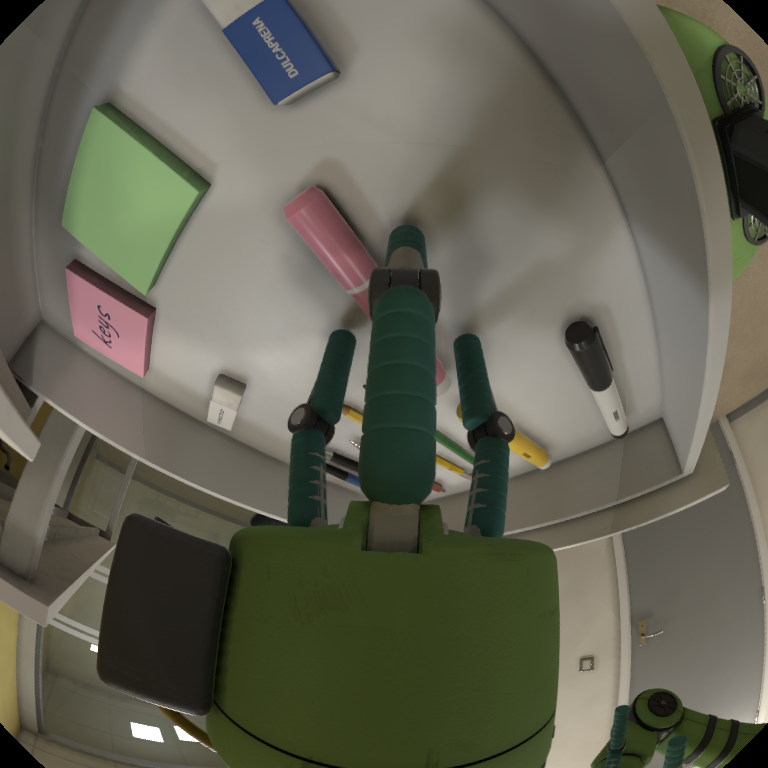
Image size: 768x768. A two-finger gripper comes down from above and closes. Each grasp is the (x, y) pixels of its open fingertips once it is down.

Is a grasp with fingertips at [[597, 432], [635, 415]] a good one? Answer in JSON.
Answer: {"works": false, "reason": "off_balance"}

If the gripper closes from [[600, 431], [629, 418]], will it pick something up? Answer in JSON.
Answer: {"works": false, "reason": "off_balance"}

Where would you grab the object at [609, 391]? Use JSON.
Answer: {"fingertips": [[579, 398], [625, 375]]}

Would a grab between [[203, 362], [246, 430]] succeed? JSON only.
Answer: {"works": false, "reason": "slips"}

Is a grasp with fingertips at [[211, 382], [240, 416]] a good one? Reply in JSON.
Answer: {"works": false, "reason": "finger_hits_object"}

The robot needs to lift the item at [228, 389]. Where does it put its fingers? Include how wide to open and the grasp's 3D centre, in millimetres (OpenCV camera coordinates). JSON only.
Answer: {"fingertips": [[200, 389], [252, 411]], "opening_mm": 45, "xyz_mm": [-120, 13, 214]}

